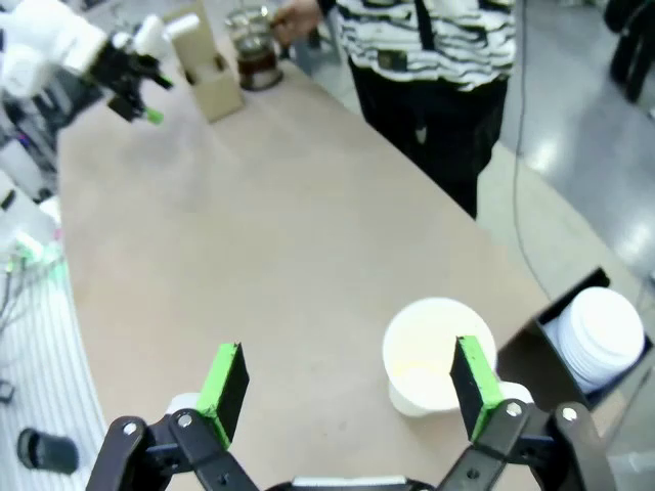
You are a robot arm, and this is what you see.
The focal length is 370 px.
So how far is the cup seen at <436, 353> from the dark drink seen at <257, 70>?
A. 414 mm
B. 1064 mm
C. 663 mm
C
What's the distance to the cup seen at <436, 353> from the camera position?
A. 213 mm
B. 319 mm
B
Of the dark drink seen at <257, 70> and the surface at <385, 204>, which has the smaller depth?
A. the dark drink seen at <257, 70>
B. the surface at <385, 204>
B
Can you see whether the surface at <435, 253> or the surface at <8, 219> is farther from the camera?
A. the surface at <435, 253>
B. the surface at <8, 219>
B
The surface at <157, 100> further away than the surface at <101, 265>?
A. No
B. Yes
B
